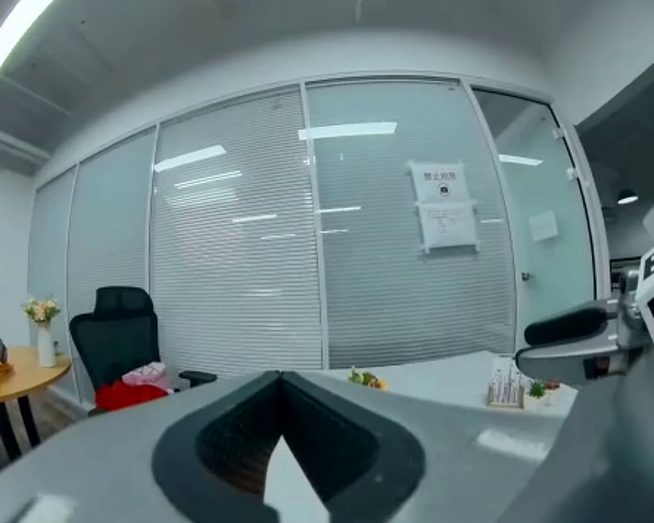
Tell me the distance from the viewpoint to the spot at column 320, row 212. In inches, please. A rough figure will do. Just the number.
45
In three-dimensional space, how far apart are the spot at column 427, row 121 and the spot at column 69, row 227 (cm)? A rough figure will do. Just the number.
285
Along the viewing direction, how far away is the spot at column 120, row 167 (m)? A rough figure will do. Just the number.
1.16
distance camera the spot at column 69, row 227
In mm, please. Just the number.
1123
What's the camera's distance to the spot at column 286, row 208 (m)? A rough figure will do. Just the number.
1.13
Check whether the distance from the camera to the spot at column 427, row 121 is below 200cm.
yes
